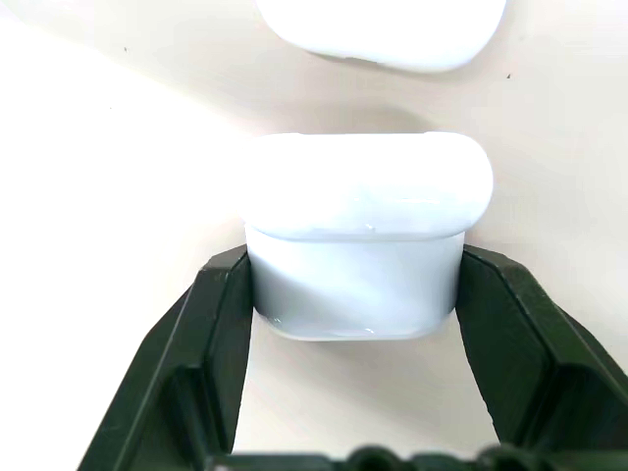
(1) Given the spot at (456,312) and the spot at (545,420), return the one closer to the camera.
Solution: spot at (545,420)
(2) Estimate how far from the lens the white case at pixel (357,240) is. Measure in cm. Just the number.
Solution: 7.5
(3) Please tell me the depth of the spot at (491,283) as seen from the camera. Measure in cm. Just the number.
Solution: 7.7
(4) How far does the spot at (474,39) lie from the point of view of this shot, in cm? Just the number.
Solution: 7.8
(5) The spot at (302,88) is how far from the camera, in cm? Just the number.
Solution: 9.3
